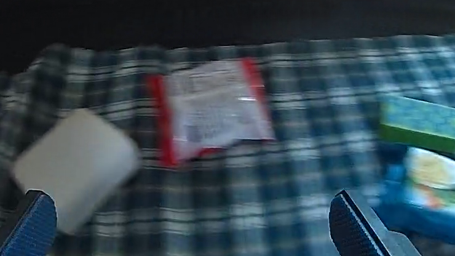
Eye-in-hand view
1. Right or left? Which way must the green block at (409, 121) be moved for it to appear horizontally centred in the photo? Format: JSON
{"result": "left"}
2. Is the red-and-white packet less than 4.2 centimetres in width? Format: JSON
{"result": false}
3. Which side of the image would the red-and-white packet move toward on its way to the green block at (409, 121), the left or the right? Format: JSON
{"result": "right"}
